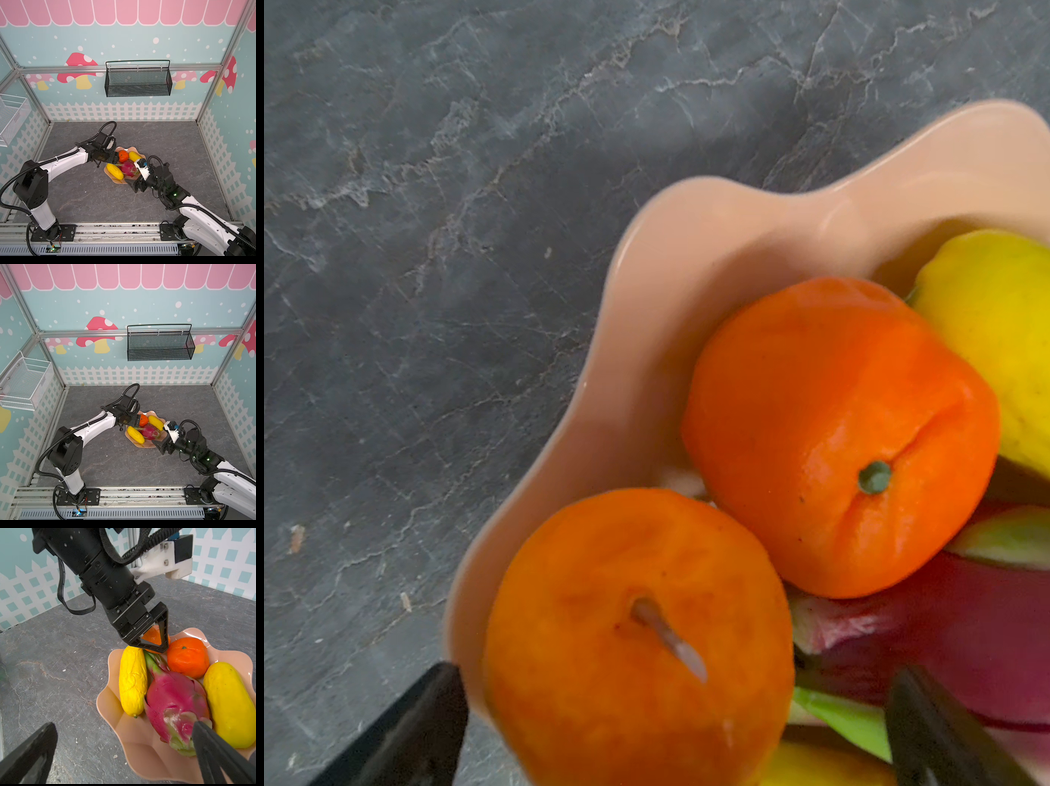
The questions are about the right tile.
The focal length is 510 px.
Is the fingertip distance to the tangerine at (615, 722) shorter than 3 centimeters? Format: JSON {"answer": true}
